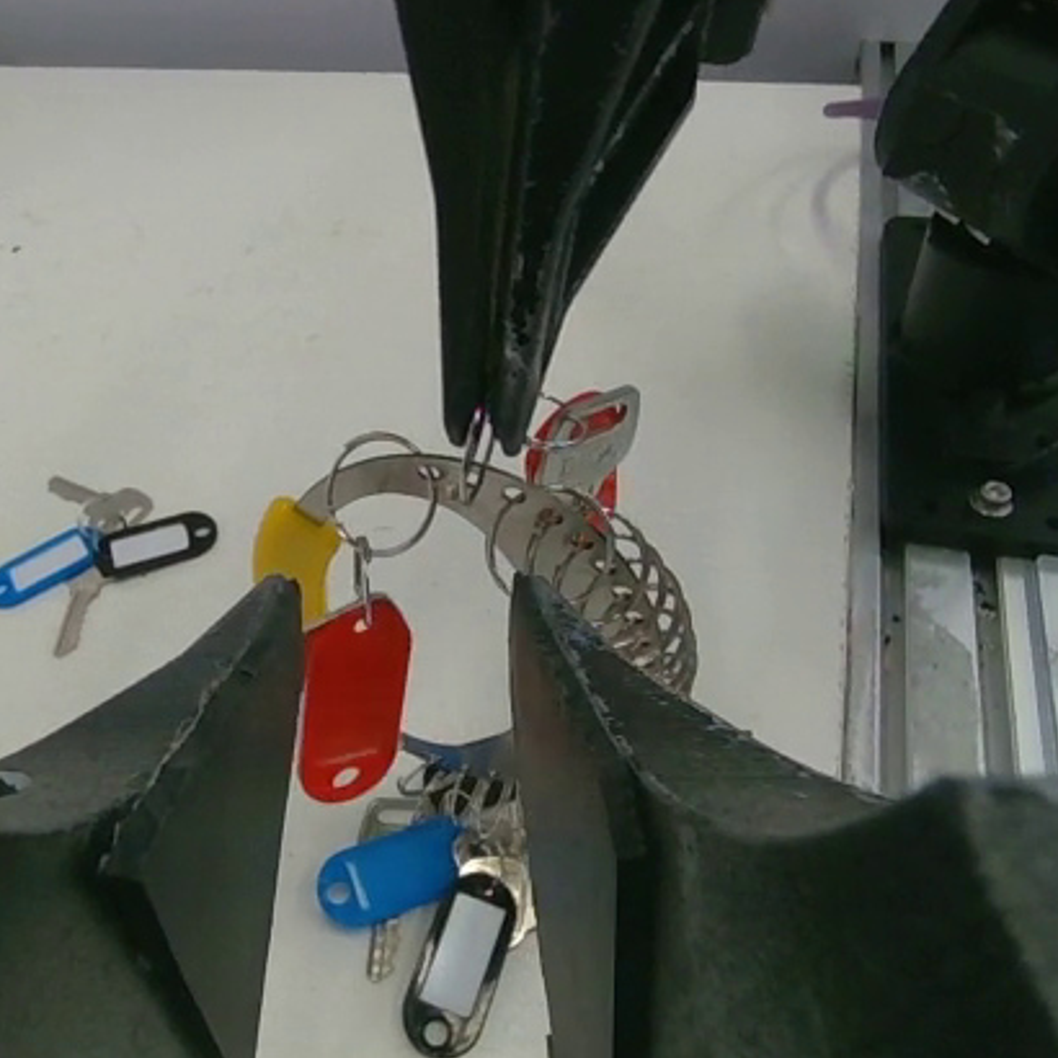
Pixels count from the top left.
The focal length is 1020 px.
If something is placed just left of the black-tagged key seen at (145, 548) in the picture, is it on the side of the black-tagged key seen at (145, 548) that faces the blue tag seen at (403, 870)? No.
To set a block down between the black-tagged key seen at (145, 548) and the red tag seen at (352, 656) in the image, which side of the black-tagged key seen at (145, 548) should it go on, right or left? Right.
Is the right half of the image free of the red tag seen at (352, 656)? Yes.
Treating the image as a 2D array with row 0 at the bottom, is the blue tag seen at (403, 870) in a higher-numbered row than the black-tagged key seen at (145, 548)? No.
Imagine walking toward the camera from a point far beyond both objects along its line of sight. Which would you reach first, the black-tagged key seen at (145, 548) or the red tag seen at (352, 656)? The black-tagged key.
